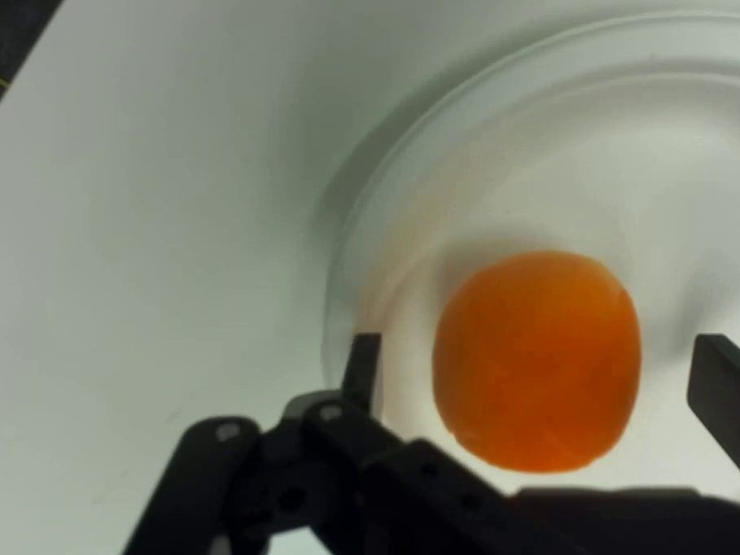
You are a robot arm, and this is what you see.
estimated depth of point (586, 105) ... 141mm
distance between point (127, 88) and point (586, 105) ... 127mm
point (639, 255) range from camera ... 159mm
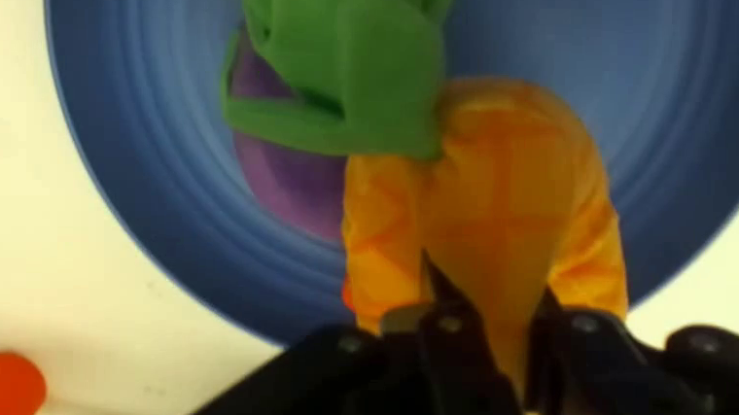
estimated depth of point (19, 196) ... 297mm
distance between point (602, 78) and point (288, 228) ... 135mm
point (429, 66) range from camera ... 146mm
